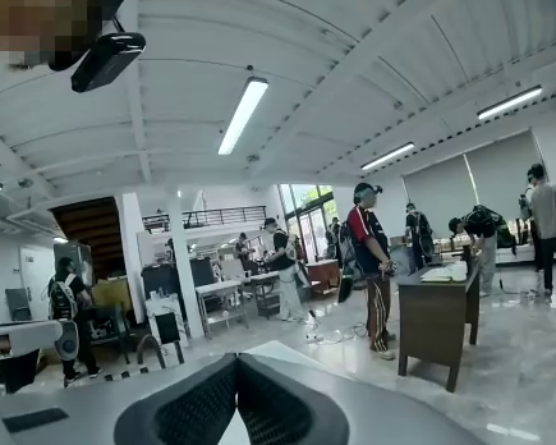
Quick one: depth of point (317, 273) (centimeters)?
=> ~390.2 cm
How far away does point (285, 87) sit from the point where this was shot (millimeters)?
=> ~2020 mm
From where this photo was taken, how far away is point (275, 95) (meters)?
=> ~2.097 m
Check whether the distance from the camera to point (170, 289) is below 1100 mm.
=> No
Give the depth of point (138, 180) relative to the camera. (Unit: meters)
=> ~2.512 m
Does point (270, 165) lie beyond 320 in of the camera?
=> No
